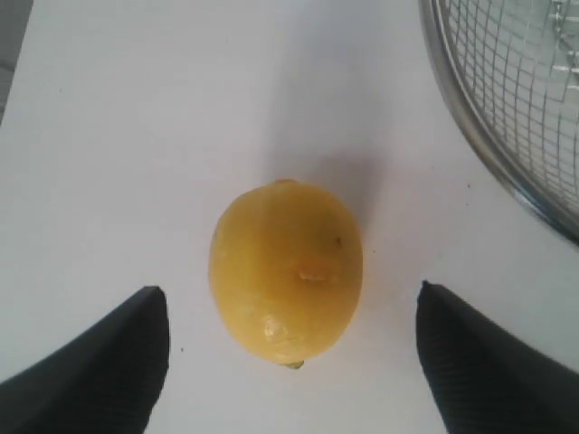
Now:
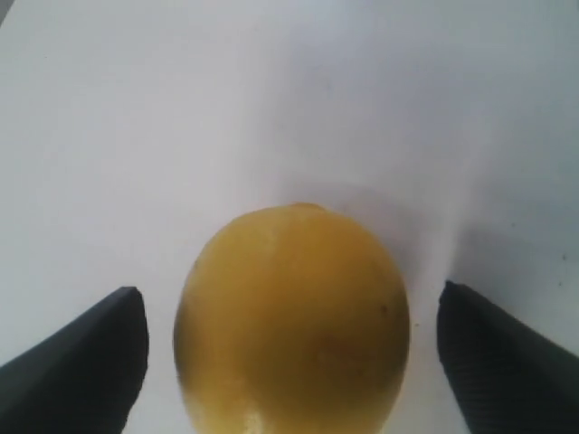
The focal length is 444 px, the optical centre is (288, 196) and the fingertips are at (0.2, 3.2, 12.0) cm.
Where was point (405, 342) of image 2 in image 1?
[359, 265]
